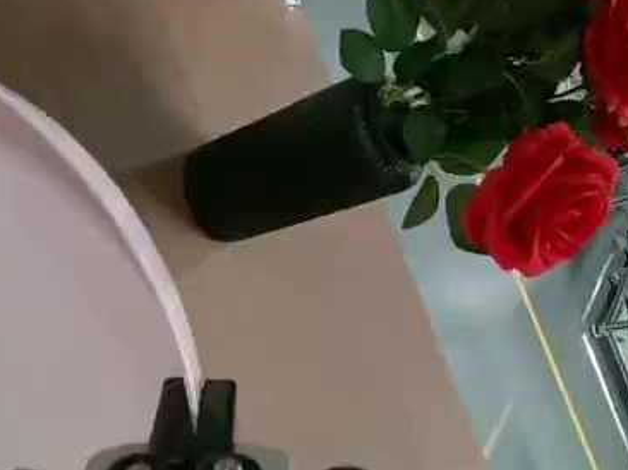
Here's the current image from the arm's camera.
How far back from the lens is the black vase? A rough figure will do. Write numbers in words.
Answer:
twenty inches
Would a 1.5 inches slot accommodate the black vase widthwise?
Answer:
no
